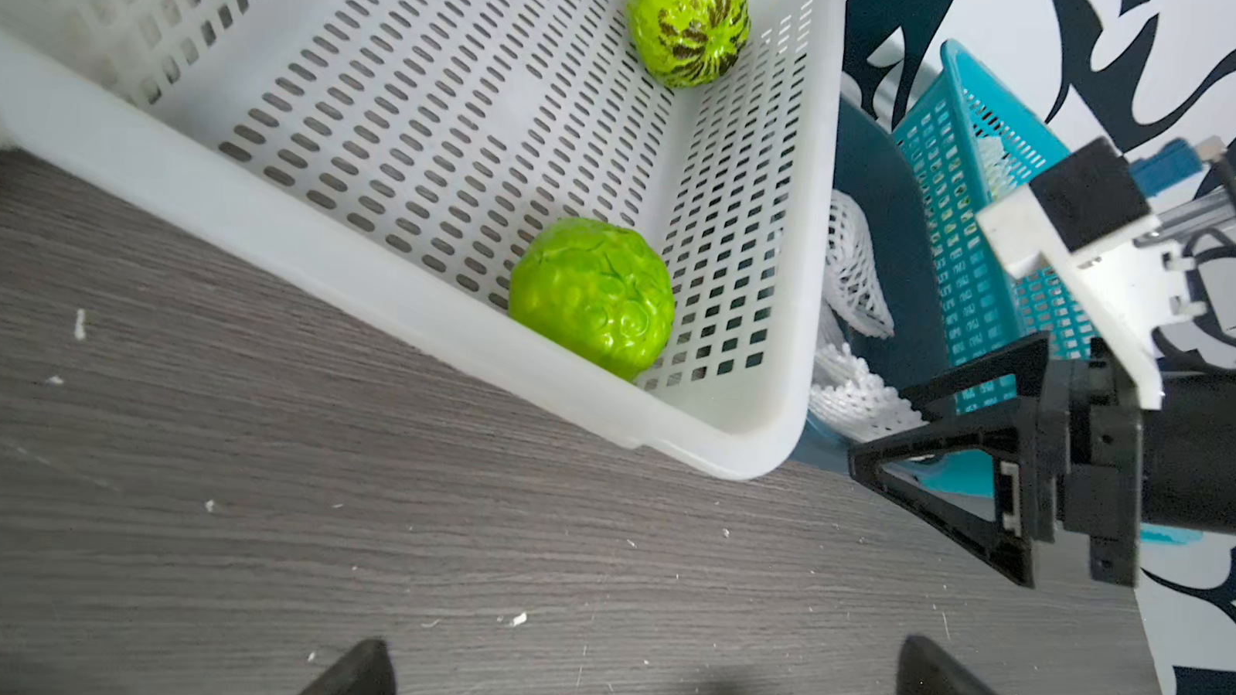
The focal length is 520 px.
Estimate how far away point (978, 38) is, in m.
0.48
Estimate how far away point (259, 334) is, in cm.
19.1
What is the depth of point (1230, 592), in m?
0.55
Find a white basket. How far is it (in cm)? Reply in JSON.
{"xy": [391, 95], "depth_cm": 24.3}
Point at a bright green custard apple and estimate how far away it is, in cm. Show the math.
Pixel: (685, 1)
Endpoints: (629, 22), (747, 3)
Size in the image = √((747 - 629)² + (22 - 3)²) = 120 px
True size ≈ 7.0 cm
Depth = focal length × true size / size in the image = 520 × 7.0 / 120 = 30.3 cm
